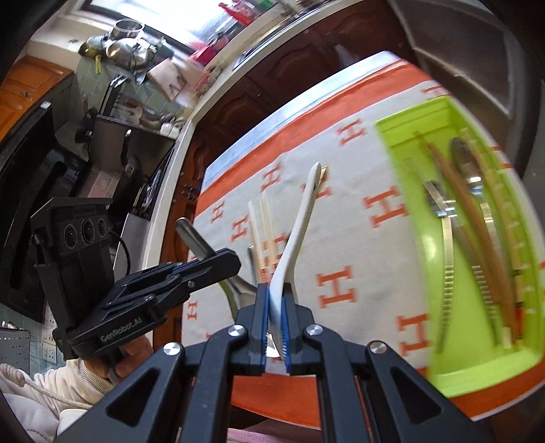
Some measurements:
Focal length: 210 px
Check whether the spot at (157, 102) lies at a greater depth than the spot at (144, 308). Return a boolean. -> True
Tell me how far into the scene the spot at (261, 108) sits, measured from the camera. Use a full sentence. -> The distance between the lens and the spot at (261, 108) is 0.850 metres.
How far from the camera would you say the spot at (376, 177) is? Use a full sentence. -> Looking through the camera, the spot at (376, 177) is about 0.241 metres away.
